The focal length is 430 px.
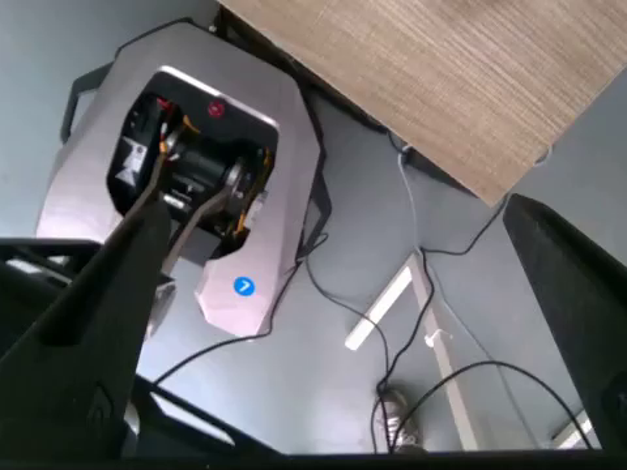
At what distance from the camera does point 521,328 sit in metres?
1.174

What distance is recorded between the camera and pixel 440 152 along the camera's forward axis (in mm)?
326

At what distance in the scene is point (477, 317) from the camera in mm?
1161

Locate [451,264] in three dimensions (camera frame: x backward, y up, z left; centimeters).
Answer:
(-110.4, -7.5, -35.3)

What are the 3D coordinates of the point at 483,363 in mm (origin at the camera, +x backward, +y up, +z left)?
(-1210, -362, -478)

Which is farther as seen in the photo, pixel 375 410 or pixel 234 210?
pixel 375 410

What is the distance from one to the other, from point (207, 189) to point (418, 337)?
28.74 inches

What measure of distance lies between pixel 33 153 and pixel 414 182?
3.166ft

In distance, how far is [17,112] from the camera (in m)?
1.038

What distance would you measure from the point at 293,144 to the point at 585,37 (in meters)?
0.619

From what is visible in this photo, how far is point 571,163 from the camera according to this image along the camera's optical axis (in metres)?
1.030

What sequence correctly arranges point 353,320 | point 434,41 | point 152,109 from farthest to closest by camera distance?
point 353,320 > point 152,109 > point 434,41

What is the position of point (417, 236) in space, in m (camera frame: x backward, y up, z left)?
(-1.091, -0.005, -0.263)

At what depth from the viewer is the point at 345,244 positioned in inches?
43.96

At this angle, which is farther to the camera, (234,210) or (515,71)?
(234,210)

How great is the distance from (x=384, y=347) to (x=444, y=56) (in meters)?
1.047

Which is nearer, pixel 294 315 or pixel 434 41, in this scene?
pixel 434 41

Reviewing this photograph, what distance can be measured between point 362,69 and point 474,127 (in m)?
0.093

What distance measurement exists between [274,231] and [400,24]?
66.6 cm

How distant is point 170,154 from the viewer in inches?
34.59

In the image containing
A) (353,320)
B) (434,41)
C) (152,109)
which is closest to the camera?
(434,41)

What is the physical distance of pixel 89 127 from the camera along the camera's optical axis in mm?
861

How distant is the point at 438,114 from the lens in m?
0.317
